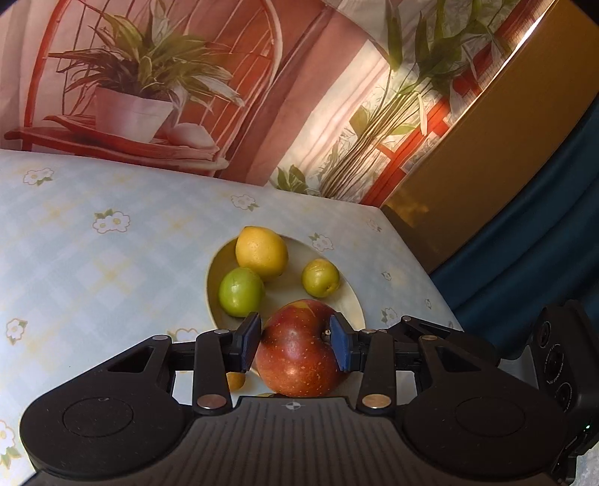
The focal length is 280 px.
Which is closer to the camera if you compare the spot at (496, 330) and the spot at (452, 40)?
The spot at (452, 40)
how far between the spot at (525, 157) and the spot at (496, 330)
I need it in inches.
~20.7 inches
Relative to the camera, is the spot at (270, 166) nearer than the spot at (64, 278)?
No
